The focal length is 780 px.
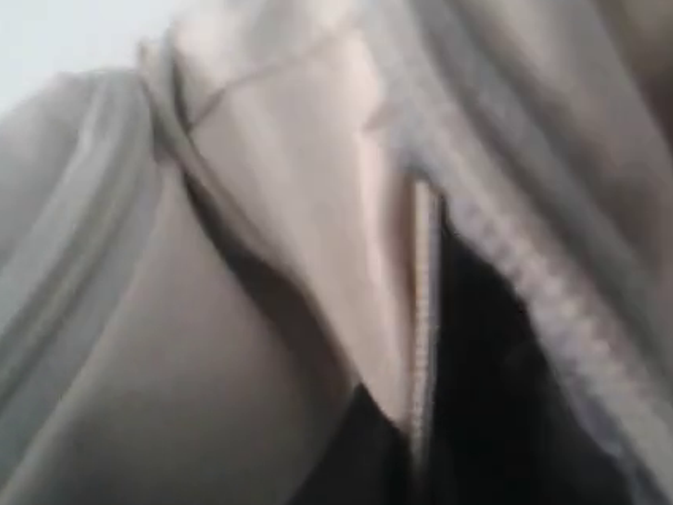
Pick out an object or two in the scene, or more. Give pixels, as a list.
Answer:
- grey zipper [530,275]

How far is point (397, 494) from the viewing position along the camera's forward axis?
0.306 ft

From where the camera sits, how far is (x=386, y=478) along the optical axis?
0.09 m

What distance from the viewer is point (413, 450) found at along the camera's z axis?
0.341 feet

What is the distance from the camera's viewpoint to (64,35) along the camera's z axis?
0.848 feet

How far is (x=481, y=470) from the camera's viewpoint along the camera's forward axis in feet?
0.30

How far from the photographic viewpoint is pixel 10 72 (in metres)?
0.26

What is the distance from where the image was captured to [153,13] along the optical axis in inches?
9.85

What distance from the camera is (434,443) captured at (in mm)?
98
